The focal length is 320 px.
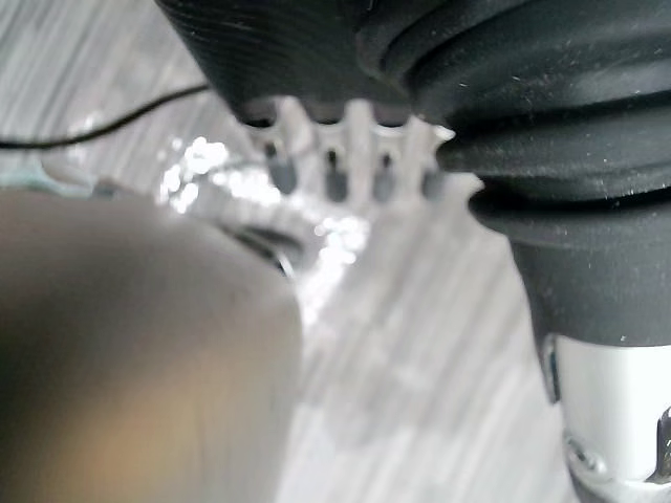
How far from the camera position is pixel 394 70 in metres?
0.066

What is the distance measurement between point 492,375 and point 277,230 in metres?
0.509

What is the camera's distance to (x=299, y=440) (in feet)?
1.976

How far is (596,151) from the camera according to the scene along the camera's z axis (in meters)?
0.047

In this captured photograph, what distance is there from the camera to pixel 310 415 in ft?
1.969

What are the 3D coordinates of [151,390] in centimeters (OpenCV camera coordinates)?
(-6.7, 4.5, 11.0)

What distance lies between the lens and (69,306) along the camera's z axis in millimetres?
110

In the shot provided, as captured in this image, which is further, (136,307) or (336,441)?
(336,441)

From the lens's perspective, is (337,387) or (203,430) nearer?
(203,430)

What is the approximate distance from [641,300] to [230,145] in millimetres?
582

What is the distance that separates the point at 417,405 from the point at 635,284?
637mm

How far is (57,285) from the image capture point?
113 millimetres

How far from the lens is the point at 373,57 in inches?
2.59

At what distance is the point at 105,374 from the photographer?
0.104 m

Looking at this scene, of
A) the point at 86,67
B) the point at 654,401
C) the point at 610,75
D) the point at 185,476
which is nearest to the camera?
the point at 610,75

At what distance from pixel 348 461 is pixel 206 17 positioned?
0.706 meters

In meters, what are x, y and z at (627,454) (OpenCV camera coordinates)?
(0.072, 0.049, 0.080)

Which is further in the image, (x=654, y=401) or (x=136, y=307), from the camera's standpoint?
(x=136, y=307)

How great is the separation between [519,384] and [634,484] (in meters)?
0.658

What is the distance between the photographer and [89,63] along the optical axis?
20.23 inches

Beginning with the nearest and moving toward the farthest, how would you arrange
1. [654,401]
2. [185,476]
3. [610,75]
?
[610,75], [654,401], [185,476]

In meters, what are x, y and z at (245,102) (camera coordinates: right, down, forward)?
(-0.029, -0.047, 0.094)
